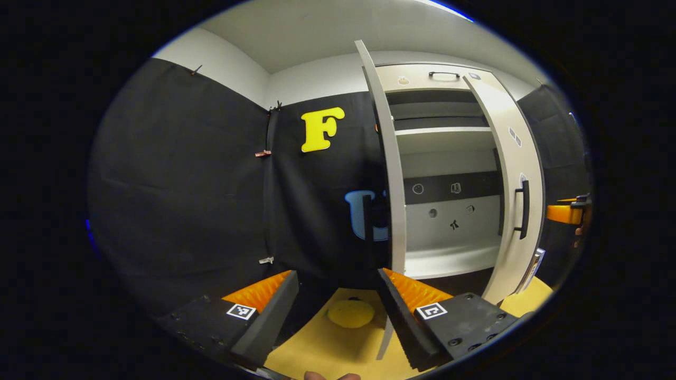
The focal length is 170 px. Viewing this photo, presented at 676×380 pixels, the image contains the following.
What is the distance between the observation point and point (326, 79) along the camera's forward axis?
108.2cm

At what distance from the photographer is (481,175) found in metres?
0.510

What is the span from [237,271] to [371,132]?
1089 millimetres

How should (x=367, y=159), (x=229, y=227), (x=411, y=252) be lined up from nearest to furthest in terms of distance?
(x=411, y=252) → (x=229, y=227) → (x=367, y=159)

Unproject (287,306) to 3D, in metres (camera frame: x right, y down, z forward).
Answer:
(-0.039, 0.102, 0.100)

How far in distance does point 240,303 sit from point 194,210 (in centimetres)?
64.8

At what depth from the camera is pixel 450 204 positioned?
562mm

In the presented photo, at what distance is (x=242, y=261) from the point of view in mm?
673

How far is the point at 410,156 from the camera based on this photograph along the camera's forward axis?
631 mm

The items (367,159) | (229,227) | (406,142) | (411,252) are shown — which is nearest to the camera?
(406,142)

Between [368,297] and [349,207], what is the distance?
1.898 ft

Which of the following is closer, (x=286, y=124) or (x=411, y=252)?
(x=411, y=252)

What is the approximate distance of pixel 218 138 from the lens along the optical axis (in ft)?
2.027

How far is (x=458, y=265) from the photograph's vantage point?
1.216ft

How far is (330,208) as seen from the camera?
3.051 ft

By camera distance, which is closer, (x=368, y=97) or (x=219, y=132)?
(x=219, y=132)

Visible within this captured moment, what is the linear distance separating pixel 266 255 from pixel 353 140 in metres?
0.898

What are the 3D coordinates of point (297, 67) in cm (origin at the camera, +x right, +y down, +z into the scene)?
(-41.0, -146.5, 124.1)

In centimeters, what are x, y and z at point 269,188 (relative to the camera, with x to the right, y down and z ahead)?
(-39.8, -3.0, 93.4)

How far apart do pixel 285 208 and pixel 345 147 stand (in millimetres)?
527

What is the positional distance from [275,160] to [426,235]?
92.4 cm

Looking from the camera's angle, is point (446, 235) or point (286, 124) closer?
point (446, 235)

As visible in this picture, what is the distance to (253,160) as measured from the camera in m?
0.854
